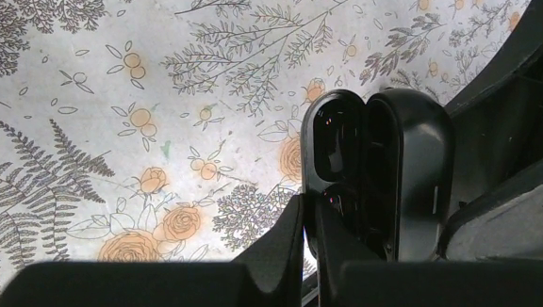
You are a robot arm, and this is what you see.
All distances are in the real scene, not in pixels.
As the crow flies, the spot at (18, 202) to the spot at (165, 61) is 12.2cm.
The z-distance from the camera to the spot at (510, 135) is 16.1cm.
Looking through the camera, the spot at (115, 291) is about 3.4cm away.
